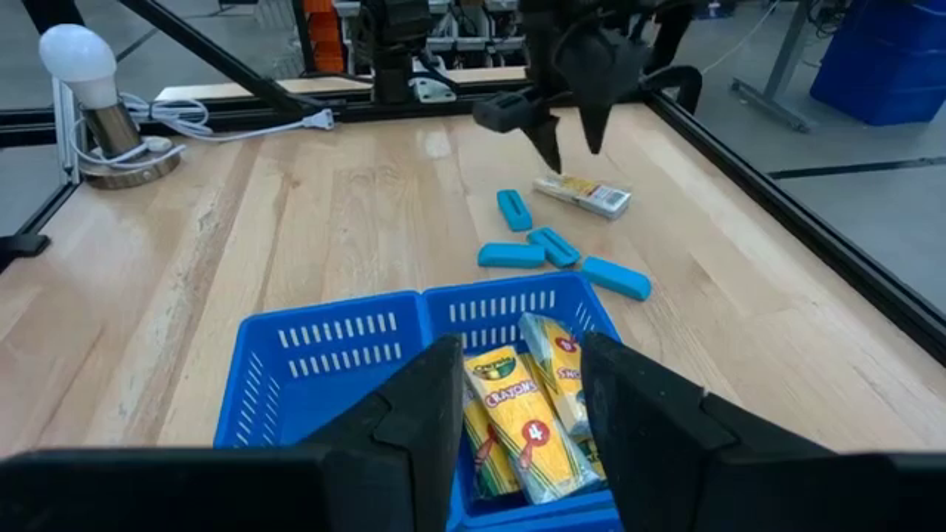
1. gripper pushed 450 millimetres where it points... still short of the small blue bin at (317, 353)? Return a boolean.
False
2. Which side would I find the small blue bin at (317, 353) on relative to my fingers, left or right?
Left
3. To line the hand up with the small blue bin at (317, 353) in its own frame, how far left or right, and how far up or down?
Left: 118 millimetres, down: 112 millimetres
